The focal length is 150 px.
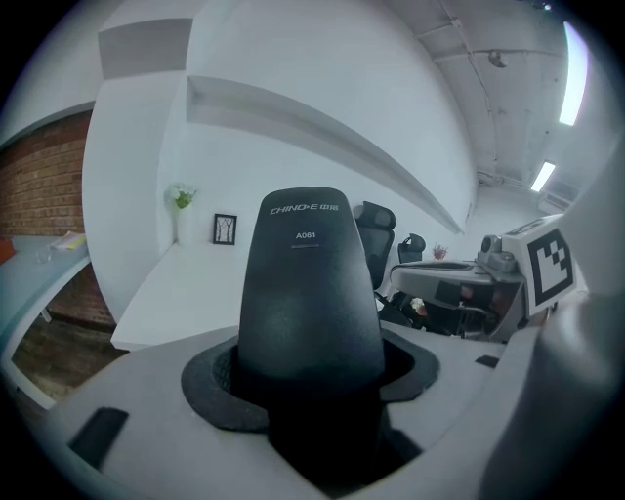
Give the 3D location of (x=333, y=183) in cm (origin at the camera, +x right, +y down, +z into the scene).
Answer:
(13.0, -40.7, 86.0)

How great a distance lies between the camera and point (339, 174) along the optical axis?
85.4 cm

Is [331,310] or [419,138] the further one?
[419,138]

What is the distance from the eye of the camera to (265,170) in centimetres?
66.1

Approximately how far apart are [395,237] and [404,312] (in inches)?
28.75

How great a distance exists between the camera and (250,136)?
0.562m

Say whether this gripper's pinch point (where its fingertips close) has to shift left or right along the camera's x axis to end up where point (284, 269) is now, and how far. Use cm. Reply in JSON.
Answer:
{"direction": "left", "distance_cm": 2.3}

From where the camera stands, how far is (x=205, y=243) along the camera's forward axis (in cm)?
63.1

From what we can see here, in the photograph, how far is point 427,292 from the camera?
119mm

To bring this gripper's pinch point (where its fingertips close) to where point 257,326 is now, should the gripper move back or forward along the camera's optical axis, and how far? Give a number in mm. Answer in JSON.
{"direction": "back", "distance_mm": 45}

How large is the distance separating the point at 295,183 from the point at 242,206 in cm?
30.4

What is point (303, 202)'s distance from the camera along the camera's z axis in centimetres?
9.5

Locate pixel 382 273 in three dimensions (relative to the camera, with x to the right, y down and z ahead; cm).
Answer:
(56.0, 20.1, 110.7)

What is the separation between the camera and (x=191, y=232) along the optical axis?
0.598 m

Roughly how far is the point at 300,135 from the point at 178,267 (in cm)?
92.4

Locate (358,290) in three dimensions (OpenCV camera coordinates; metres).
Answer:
(0.022, 0.020, 0.067)

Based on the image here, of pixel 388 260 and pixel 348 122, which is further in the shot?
pixel 388 260

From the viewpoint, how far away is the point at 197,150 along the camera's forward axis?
481 mm

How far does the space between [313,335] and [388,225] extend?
3.817ft

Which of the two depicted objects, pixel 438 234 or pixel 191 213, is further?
pixel 438 234

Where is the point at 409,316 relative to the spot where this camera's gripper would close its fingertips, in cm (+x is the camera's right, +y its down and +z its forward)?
(80.5, 51.7, 92.7)

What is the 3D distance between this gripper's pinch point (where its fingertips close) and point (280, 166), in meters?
0.767

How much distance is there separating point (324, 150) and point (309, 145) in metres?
0.102

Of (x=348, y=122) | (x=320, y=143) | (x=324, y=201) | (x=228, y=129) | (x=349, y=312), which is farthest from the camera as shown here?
(x=320, y=143)

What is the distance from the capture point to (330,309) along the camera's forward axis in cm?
6.5

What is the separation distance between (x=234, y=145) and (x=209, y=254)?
1.777ft

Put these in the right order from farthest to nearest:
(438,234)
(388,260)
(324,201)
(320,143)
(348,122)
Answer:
(438,234)
(388,260)
(320,143)
(348,122)
(324,201)
